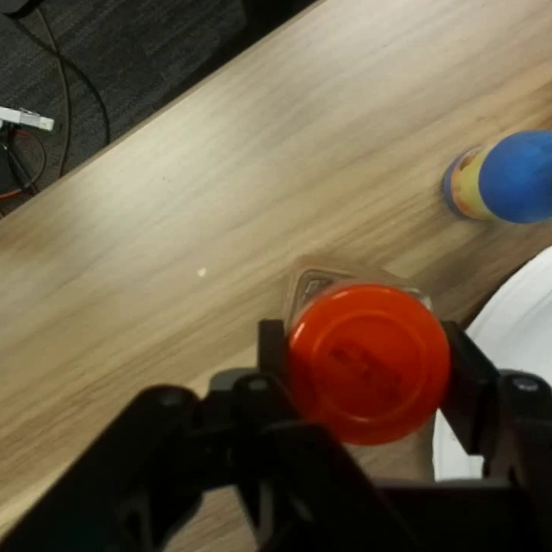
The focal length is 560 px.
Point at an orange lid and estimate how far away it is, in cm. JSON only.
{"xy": [368, 343], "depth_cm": 14.6}
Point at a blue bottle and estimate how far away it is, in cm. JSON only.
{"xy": [518, 181], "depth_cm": 18.4}
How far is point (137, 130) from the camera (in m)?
0.27
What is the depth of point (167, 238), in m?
0.27
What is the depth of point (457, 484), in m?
0.10
